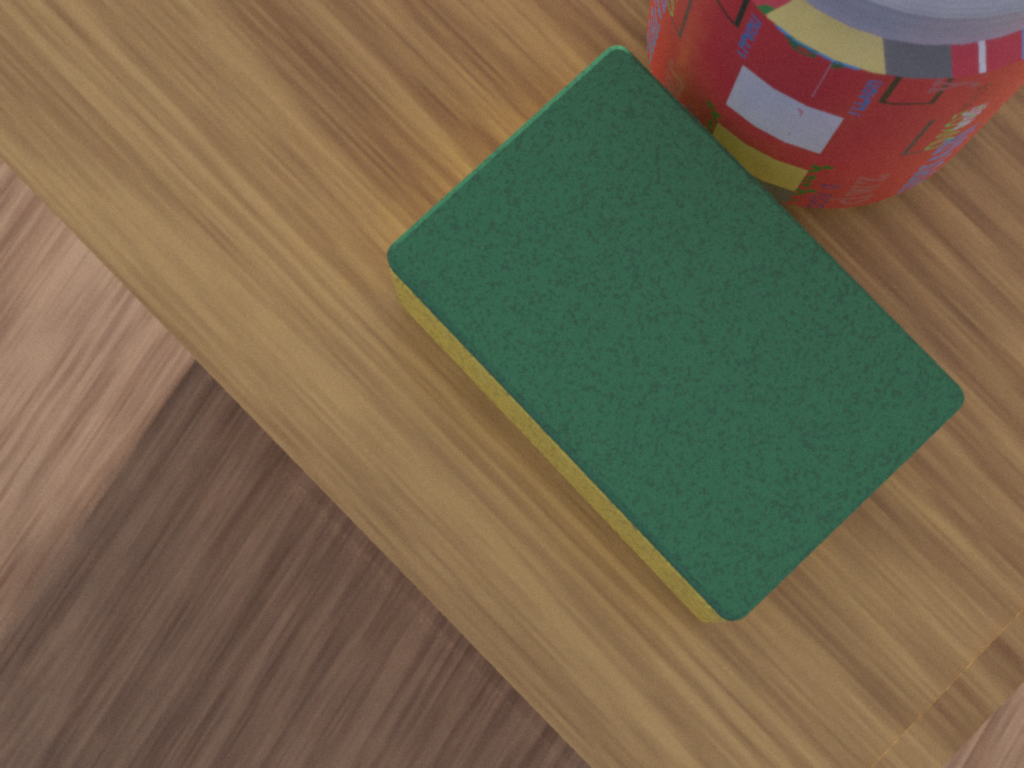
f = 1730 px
Q1. Distance between pixel <177, 349> and the sponge near <669, 337> please
Measure in m. Number only.
A1. 0.637

Q2. Looking at this photo, what's the depth of pixel <915, 57>, in m? Number only.
A2. 0.260

Q3. Tell me how far it is between pixel <524, 539> and pixel <915, 57>. Measure in m. Number only.
A3. 0.125

Q4. the depth at the sponge near <669, 337>, in m? Number only.
A4. 0.303

Q5. At what distance from the camera does pixel <35, 108> appear, in m? Number only.
A5. 0.348

Q6. Looking at this photo, what's the depth of pixel <177, 349>, in m? Number only.
A6. 0.906

Q7. need distance pixel <365, 25> to pixel <35, 108>
Measure in m. Number only.
A7. 0.069

Q8. Is pixel <963, 90> in excess of 0.4 meters from the lens? (Y/N)
A8. N

